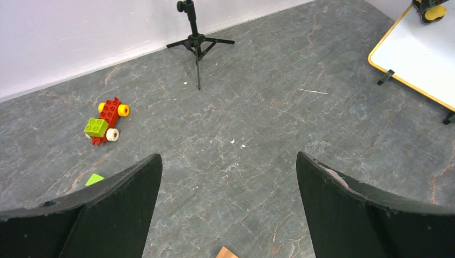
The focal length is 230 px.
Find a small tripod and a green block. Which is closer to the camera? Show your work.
Small tripod: at (195, 38), depth ≈ 55.3 cm
Green block: at (97, 126), depth ≈ 46.3 cm
Comparison: 46.3 < 55.3
Closer to the camera: green block
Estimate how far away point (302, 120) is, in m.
0.51
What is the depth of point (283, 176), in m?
0.45
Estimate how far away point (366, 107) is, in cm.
52.0
